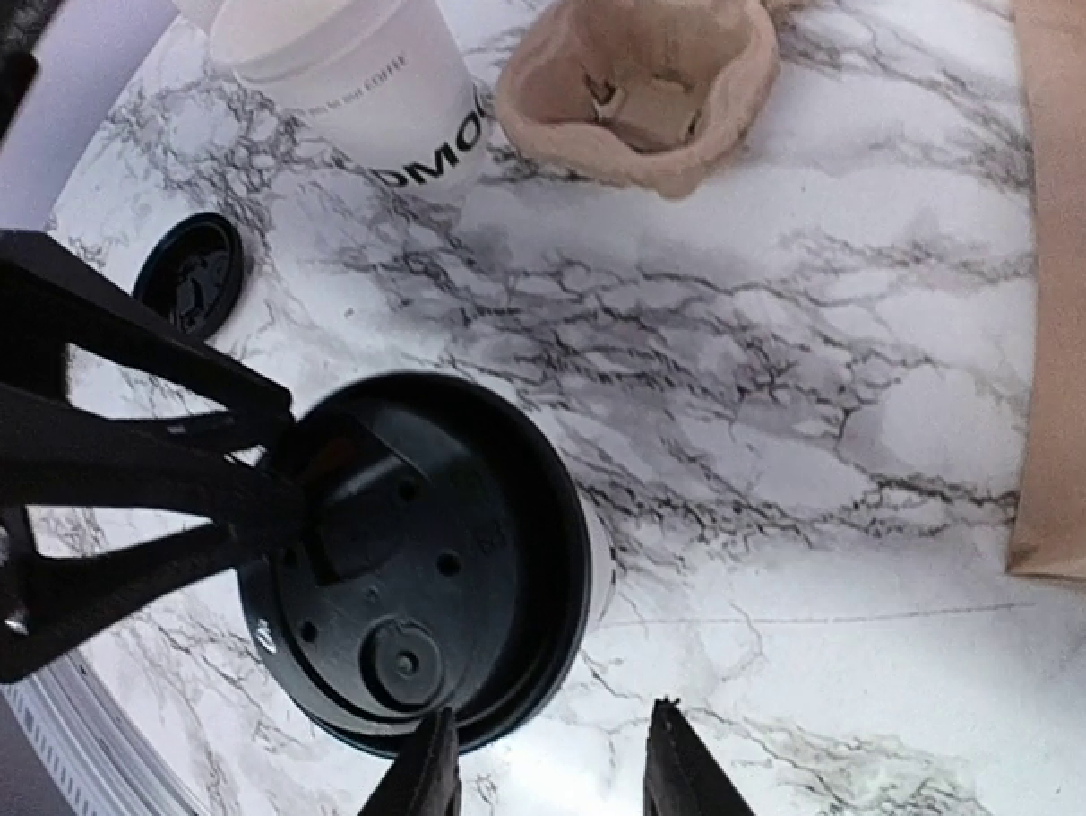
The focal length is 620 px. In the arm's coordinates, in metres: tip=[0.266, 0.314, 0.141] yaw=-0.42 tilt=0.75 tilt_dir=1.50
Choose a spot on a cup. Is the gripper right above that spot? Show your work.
Cup: at (370, 70)
Spot straight below the gripper: (657, 646)
Offset right in the picture ≈ -0.076 m
Offset up in the picture ≈ 0.203 m
Picture right, in the arm's axes = (cos(yaw), sin(yaw)) = (cos(-0.42), sin(-0.42)) = (0.913, -0.408)
Picture up, in the arm's axes = (-sin(yaw), cos(yaw)) = (0.408, 0.913)
Move = offset right × picture right + offset up × picture up = -0.076 × (0.913, -0.408) + 0.203 × (0.408, 0.913) = (0.013, 0.216) m
Goal = tip + move = (0.266, 0.314) + (0.013, 0.216) = (0.279, 0.530) m
Length of the move = √(0.013² + 0.216²) = 0.216 m
Lined up (within 0.02 m)? 0.216 ≥ 0.02, so no
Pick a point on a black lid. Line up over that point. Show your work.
Black lid: at (190, 278)
Spot straight below the gripper: (657, 646)
Offset right in the picture ≈ -0.263 m
Offset up in the picture ≈ 0.196 m
Picture right, in the arm's axes = (cos(yaw), sin(yaw)) = (cos(-0.42), sin(-0.42)) = (0.913, -0.408)
Picture up, in the arm's axes = (-sin(yaw), cos(yaw)) = (0.408, 0.913)
Move = offset right × picture right + offset up × picture up = -0.263 × (0.913, -0.408) + 0.196 × (0.408, 0.913) = (-0.160, 0.286) m
Goal = tip + move = (0.266, 0.314) + (-0.160, 0.286) = (0.106, 0.600) m
Length of the move = √((-0.160)² + 0.286²) = 0.328 m
Lined up before the move (within 0.02 m)? 0.328 ≥ 0.02, so no
